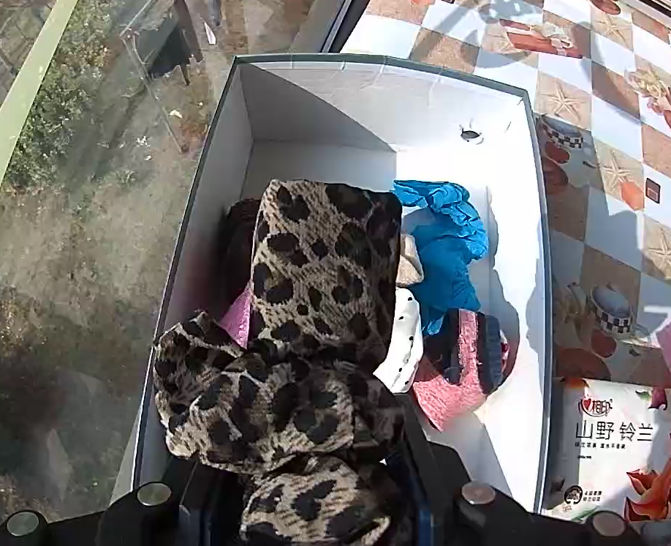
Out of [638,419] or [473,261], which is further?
[473,261]

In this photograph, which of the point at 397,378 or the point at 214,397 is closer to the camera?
the point at 214,397

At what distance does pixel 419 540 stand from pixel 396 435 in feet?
0.07

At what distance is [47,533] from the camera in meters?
0.06

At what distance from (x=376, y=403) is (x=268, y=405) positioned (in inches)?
0.88

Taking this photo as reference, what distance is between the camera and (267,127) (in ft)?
1.15

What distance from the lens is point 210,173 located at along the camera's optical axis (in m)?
0.26

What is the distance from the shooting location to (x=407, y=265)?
0.26m

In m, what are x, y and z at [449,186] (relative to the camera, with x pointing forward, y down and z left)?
(0.307, -0.062, -0.081)

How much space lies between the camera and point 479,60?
41.1cm

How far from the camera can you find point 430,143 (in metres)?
0.35

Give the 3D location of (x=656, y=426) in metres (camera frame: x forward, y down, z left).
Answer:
(0.228, 0.096, -0.213)

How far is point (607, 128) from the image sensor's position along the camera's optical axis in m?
0.39

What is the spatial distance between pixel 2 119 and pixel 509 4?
1.748 feet

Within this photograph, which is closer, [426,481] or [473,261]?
[426,481]

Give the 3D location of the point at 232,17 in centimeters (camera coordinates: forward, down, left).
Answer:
(114.1, -75.1, 29.2)

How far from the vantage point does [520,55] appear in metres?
0.42

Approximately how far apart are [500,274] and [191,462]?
27.2 centimetres

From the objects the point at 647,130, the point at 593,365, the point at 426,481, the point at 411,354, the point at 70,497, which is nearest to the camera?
the point at 426,481

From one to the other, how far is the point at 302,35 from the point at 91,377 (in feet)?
3.17

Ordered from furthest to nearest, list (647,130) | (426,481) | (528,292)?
(647,130), (528,292), (426,481)

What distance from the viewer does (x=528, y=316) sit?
24.8 centimetres

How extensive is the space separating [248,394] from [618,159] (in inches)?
17.54
